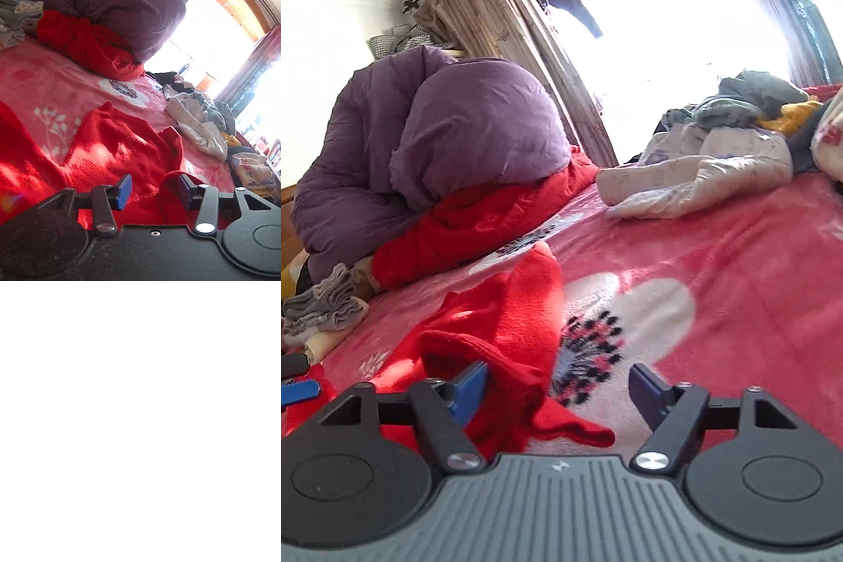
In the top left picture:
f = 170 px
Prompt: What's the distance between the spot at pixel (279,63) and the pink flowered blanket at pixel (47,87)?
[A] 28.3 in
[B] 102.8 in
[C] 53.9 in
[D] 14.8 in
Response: B

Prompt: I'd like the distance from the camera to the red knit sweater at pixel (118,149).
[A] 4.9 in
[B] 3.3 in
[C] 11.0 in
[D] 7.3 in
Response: C

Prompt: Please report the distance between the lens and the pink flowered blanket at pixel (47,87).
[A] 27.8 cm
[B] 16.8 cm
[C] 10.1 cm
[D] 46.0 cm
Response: A

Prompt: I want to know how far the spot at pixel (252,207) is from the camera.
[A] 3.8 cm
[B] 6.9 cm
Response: B

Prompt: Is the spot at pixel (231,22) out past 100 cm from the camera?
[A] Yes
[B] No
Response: A

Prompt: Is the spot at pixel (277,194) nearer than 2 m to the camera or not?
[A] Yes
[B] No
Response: A

